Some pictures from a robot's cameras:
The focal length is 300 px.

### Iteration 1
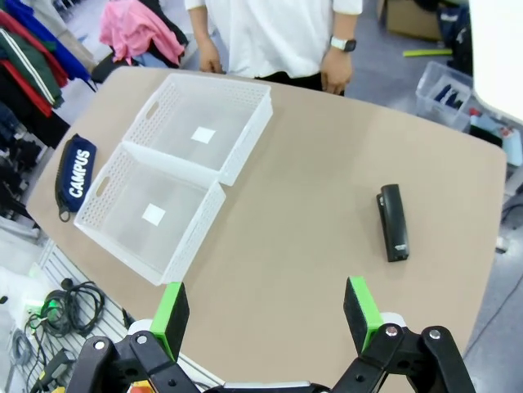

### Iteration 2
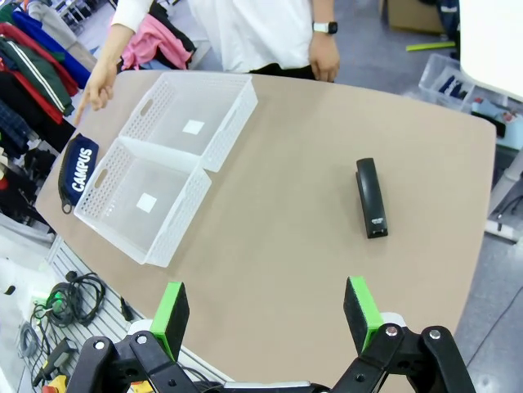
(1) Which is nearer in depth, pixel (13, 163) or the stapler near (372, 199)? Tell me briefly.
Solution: The nearer one is the stapler near (372, 199).
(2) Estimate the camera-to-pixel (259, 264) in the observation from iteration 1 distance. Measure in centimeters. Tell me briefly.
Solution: 49.9 cm, roughly.
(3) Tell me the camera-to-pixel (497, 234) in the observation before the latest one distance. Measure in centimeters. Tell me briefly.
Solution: That's 40.0 cm.
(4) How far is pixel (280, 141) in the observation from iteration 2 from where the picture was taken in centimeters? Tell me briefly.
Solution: I'd estimate 57.5 cm.
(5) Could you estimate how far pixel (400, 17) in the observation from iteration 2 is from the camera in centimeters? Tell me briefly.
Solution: Depth: 170.3 cm.
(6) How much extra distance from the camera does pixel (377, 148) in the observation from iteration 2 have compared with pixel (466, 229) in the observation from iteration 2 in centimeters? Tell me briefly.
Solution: Pixel (377, 148) in the observation from iteration 2 sits 10.9 cm further back.
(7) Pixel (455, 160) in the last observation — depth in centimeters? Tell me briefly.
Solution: Looks like 43.7 cm.
